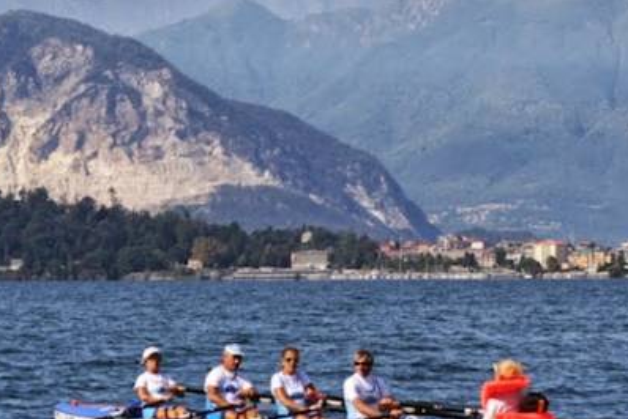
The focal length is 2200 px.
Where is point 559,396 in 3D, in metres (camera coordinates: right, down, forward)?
(7.17, 5.46, 64.21)

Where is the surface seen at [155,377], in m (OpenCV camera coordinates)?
(-3.44, 3.65, 47.76)

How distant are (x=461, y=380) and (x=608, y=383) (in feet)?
16.9

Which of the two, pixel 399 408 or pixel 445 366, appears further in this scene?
pixel 445 366

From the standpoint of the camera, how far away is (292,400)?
4558cm

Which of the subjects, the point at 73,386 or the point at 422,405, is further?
the point at 73,386

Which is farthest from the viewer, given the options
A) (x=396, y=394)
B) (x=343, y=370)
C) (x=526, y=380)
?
(x=343, y=370)

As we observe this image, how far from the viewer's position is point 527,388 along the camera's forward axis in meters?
41.5

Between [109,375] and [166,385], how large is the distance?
1061 inches

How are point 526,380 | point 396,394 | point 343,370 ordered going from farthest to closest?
point 343,370
point 396,394
point 526,380

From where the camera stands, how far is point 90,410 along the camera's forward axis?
48.9 m

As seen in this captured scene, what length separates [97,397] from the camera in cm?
6423

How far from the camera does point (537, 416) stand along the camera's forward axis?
41.8 meters

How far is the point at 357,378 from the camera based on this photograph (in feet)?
144

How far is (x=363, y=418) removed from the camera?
144ft

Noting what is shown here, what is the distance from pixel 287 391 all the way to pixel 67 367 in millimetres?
34234

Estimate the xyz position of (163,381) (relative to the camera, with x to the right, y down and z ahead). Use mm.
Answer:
(-3281, 3762, 47886)

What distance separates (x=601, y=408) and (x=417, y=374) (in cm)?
1607

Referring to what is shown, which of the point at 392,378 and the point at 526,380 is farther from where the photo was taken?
the point at 392,378

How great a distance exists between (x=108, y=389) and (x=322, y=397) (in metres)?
22.8

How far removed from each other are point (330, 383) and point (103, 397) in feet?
29.3

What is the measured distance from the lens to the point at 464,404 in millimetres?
61225

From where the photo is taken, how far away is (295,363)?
45.2m
